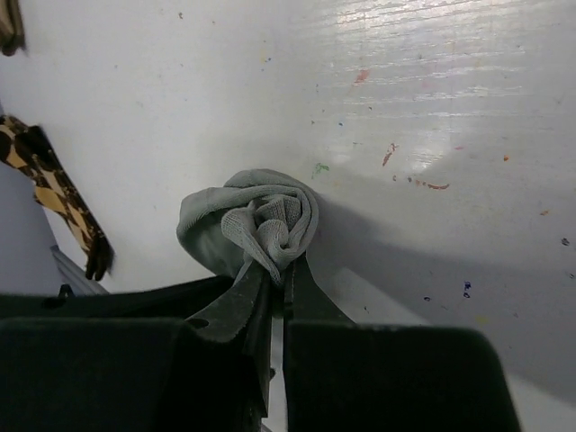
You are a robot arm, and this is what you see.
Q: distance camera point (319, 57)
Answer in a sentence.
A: From the viewpoint of this photo, point (319, 57) is 4.9 in away.
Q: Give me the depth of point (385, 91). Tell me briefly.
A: The photo places point (385, 91) at a depth of 4.4 in.
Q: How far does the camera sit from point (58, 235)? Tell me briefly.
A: Point (58, 235) appears at a camera distance of 21.8 in.
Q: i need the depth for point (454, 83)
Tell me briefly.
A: Measured from the camera, point (454, 83) is 3.9 in away.
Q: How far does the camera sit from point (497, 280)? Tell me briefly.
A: The camera is separated from point (497, 280) by 4.3 in.
